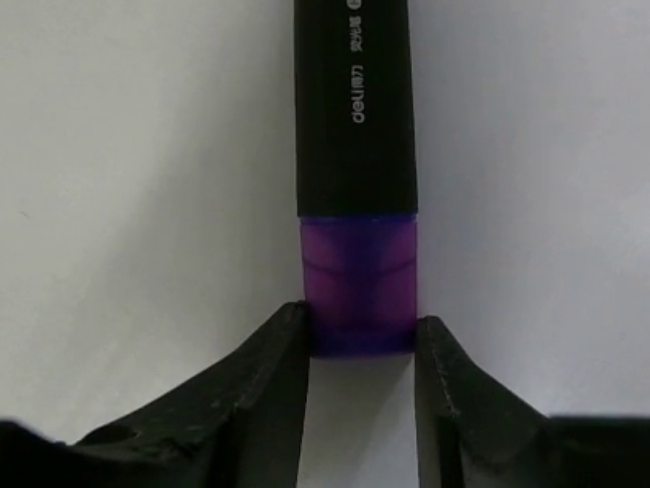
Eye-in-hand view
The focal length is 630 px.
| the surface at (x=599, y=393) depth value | 15.3 centimeters |
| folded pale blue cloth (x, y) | not found |
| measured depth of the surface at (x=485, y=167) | 14.8 centimeters |
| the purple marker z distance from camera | 13.3 centimeters |
